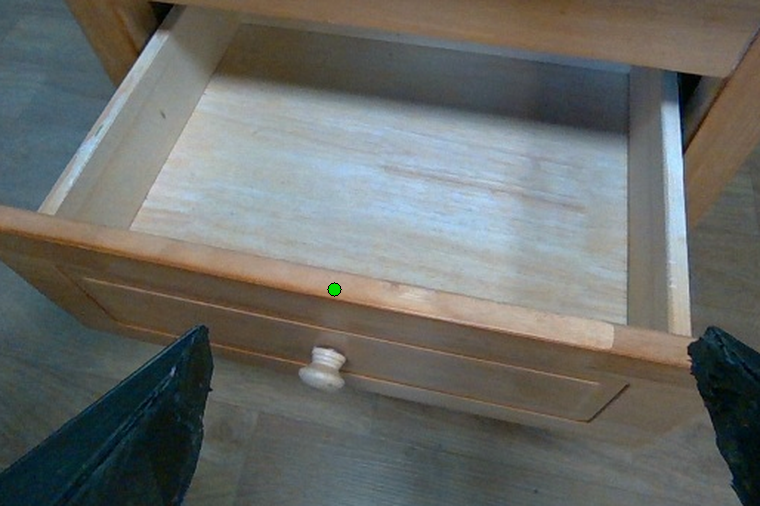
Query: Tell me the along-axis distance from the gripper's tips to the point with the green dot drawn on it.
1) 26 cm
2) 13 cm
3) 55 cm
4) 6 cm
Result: 2
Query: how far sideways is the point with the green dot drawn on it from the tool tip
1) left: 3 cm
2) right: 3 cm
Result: 1
